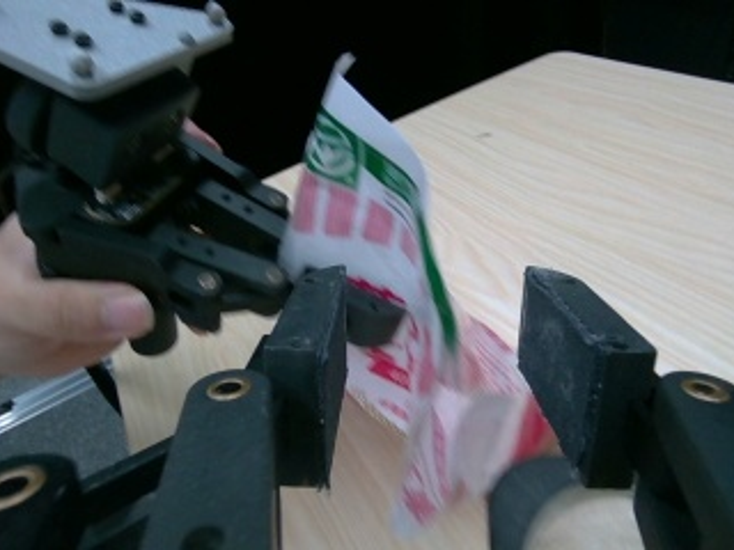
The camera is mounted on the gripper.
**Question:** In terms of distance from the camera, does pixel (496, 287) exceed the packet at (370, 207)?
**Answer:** Yep

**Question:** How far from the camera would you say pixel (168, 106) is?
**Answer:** 15.9 cm

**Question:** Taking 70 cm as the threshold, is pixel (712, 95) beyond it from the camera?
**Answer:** Nope

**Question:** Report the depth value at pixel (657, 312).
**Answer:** 28.2 cm

